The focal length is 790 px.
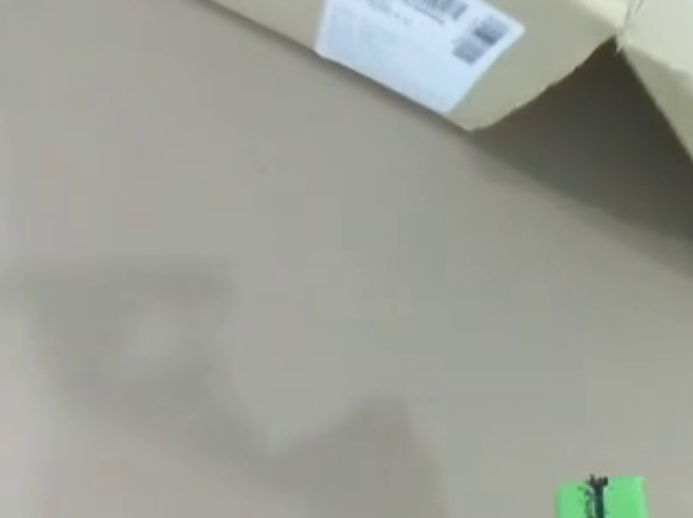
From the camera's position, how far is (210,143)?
278 mm

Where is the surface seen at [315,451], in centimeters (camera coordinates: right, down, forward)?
(-1.2, 6.7, 27.5)

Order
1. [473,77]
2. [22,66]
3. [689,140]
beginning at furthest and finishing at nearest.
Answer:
[22,66] > [473,77] > [689,140]

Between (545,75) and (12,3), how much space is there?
19.4 cm

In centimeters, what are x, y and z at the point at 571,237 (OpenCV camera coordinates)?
(8.7, -0.9, 29.9)

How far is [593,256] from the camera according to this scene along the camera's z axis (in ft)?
0.985

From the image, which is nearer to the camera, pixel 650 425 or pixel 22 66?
pixel 22 66

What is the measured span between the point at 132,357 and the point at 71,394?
0.083 feet

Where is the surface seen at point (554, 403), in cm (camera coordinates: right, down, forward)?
(7.9, 5.5, 29.3)

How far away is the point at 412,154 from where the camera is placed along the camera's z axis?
0.953ft

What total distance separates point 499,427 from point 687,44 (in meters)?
0.157

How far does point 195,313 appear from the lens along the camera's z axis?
272 mm

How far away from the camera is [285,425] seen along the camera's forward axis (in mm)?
274

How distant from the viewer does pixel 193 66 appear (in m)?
0.279

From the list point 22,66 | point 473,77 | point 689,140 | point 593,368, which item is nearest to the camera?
point 689,140

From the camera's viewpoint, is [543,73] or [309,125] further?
[309,125]

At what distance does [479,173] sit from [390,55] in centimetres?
6.8

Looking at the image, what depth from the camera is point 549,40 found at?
0.643 ft

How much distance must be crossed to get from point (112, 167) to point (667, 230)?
0.713 feet

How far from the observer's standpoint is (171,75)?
27.7cm

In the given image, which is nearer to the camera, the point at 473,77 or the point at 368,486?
the point at 473,77

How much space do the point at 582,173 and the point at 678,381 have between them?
9.5cm

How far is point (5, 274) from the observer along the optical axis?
0.261 m
